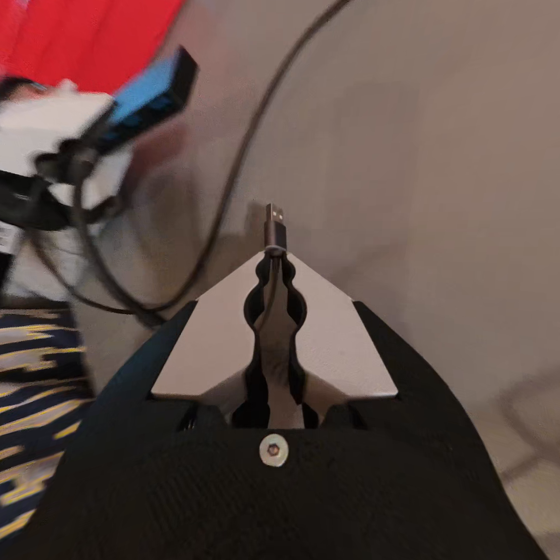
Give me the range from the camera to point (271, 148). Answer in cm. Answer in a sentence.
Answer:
Relative to the camera, point (271, 148) sits at a depth of 18.7 cm.
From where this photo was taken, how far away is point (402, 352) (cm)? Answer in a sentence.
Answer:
Relative to the camera, point (402, 352) sits at a depth of 7.6 cm.
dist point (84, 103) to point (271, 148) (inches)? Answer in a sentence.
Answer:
Point (84, 103) and point (271, 148) sit about 4.4 in from each other.
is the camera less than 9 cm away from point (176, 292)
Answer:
no
